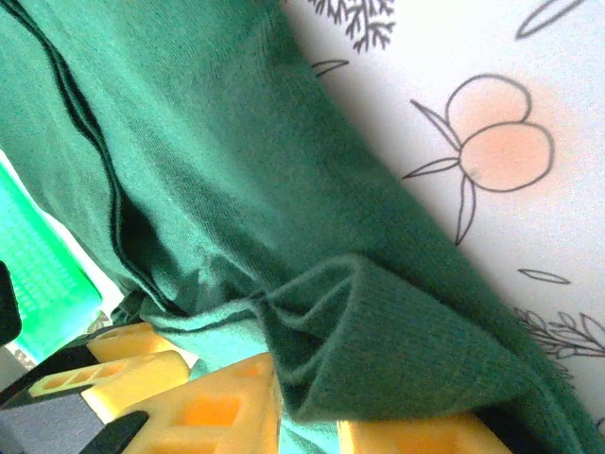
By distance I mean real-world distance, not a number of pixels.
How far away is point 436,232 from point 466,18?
1.16 inches

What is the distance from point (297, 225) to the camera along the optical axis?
0.237 ft

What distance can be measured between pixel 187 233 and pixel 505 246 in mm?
89

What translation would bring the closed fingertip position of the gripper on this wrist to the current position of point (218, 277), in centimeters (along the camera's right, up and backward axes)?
(-2.7, 2.0, -1.8)

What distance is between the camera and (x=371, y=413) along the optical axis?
6.1cm

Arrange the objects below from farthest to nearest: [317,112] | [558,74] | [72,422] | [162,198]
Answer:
[72,422] > [162,198] > [317,112] > [558,74]

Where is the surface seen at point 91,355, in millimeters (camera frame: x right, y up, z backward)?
(-118, -71, -201)

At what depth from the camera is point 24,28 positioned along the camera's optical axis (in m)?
0.122

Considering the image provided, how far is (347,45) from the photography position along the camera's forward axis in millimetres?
52

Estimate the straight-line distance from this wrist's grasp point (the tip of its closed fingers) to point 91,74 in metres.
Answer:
0.101

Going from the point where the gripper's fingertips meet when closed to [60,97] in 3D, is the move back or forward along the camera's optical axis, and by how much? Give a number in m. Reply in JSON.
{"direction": "forward", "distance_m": 0.033}

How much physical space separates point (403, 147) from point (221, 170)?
41 millimetres

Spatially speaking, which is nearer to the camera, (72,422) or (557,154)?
(557,154)

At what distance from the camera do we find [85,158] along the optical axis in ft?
0.457

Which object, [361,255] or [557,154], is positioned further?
[361,255]

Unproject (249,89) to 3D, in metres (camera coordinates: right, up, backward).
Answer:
(-0.010, 0.023, -0.063)

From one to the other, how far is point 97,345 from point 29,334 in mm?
313

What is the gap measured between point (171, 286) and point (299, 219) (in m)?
0.096

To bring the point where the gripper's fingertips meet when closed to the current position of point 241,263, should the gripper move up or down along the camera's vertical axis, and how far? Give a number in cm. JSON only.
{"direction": "up", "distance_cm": 2.7}

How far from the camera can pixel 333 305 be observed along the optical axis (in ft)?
0.234

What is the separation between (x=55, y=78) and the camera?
0.123 m

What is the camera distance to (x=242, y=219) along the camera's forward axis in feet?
0.280

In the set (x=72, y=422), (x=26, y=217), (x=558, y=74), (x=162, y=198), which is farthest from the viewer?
(x=26, y=217)

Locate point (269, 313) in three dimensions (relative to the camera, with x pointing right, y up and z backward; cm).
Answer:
(-0.9, -2.1, -9.0)

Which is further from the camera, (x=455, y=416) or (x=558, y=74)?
(x=455, y=416)

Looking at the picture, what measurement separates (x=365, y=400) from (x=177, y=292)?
0.105 meters

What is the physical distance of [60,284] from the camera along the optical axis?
0.465 m
